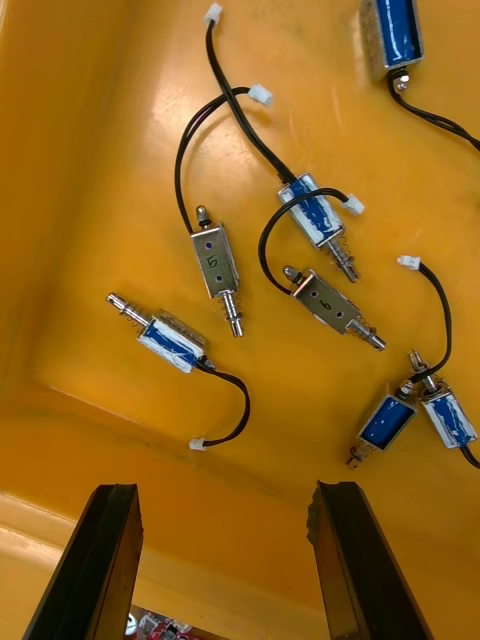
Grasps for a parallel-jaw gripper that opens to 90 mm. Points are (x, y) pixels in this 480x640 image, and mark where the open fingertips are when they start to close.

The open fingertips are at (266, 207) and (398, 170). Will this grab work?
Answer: No

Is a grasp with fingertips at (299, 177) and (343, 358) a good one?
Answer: Yes

